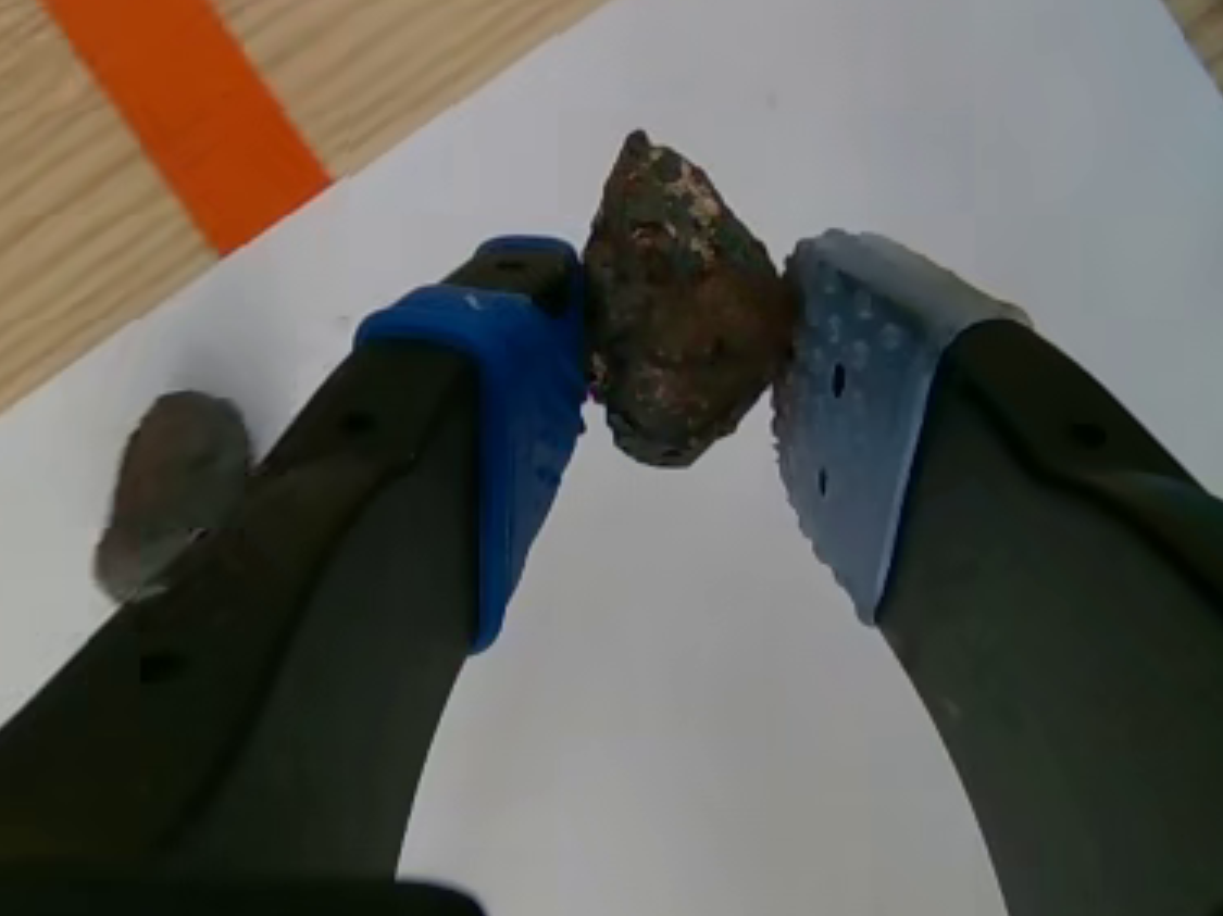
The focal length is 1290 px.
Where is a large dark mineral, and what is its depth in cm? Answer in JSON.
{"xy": [693, 314], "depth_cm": 12.9}
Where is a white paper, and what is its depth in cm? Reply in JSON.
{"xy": [693, 790], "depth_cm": 18.7}
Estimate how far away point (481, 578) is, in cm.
12.1
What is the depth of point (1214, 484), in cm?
19.2
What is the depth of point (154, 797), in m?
0.067
